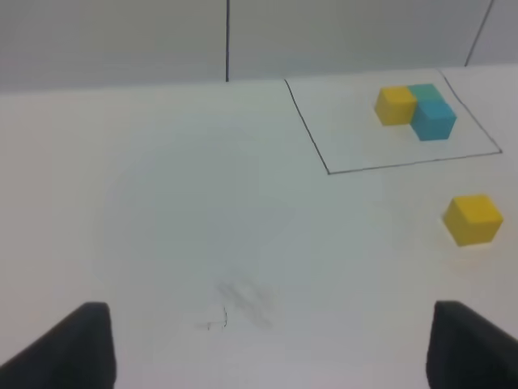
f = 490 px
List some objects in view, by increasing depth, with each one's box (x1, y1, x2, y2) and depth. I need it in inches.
1. yellow cube: [444, 194, 503, 246]; 20.0 in
2. blue cube: [411, 101, 456, 141]; 24.6 in
3. yellow cube: [375, 86, 418, 126]; 25.8 in
4. blue cube: [408, 83, 444, 102]; 26.1 in

